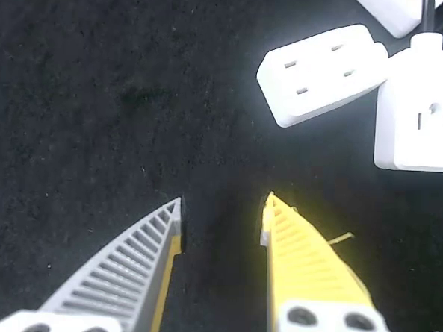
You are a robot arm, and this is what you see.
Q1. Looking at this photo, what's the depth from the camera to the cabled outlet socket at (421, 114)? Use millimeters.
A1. About 133 mm.

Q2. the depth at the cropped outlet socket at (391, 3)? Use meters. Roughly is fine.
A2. About 0.15 m.

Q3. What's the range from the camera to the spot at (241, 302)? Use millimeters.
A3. About 144 mm.

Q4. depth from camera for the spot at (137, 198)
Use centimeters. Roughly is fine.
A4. About 15 cm.

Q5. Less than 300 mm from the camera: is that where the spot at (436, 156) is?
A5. Yes.

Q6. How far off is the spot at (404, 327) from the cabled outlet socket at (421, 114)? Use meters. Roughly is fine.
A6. About 0.09 m.

